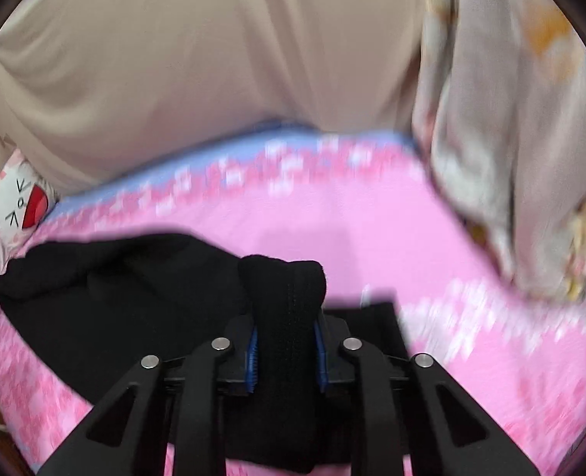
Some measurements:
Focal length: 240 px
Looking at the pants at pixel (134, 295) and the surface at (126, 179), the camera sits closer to the pants at pixel (134, 295).
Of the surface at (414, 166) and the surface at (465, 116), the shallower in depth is the surface at (465, 116).
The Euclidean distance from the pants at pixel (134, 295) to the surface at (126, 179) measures 444 mm.
